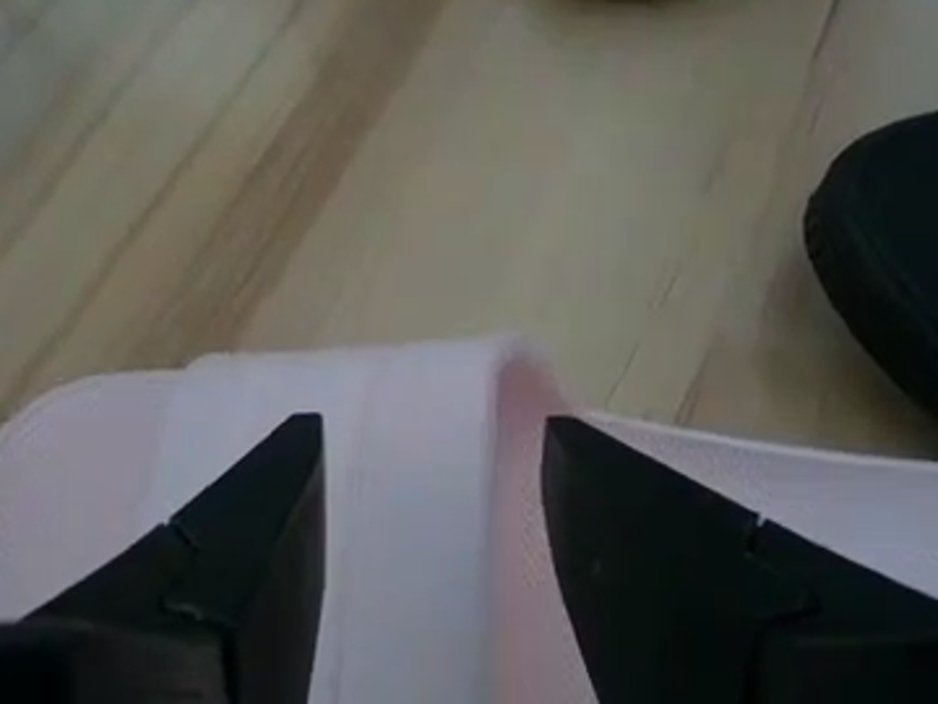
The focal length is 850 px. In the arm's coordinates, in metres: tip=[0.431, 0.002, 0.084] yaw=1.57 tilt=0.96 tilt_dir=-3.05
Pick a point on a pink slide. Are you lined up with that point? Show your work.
Pink slide: at (449, 694)
Spot straight below the gripper: (448, 532)
Gap right in the image ≈ -0.001 m
Gap up in the image ≈ -0.022 m
Image right, in the arm's axes = (cos(yaw), sin(yaw)) = (cos(1.57), sin(1.57)) = (0.001, 1.000)
Image up, in the arm's axes = (-sin(yaw), cos(yaw)) = (-1.000, 0.001)
Move = gap right · image right + gap up · image up = -0.001 · (0.001, 1.000) + (-0.022) · (-1.000, 0.001) = (0.022, -0.001) m
New position = tip + move = (0.431, 0.002) + (0.022, -0.001) = (0.453, 0.001) m
Distance to move = √(0.022² + (-0.001)²) = 0.022 m
Lined up (within 0.02 m)? 0.022 ≥ 0.02, so no
